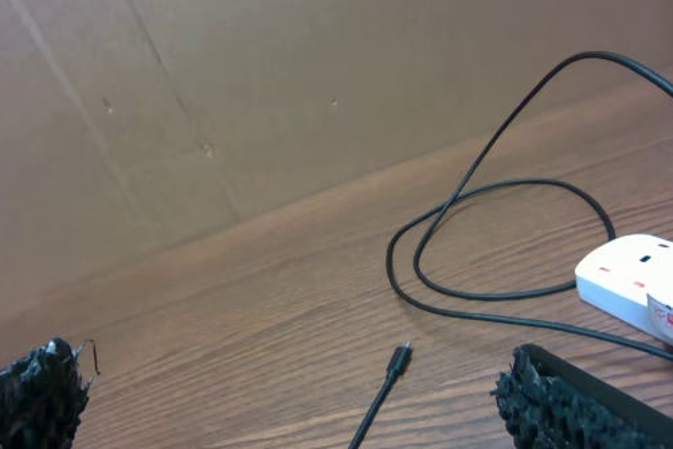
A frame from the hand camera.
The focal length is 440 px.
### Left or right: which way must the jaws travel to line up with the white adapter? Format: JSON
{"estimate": "right"}

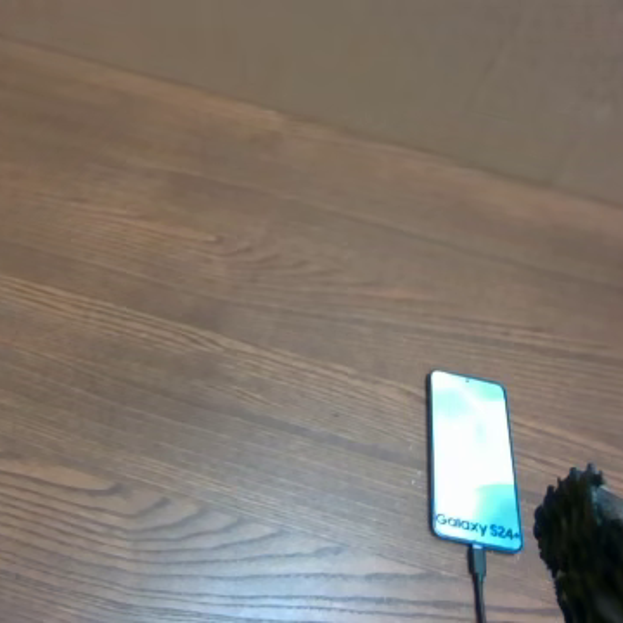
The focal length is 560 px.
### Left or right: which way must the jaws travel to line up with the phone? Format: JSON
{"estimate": "right"}

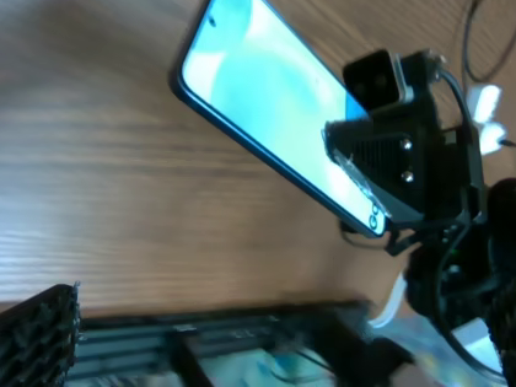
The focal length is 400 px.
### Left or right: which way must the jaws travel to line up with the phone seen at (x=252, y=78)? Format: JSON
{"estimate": "left"}

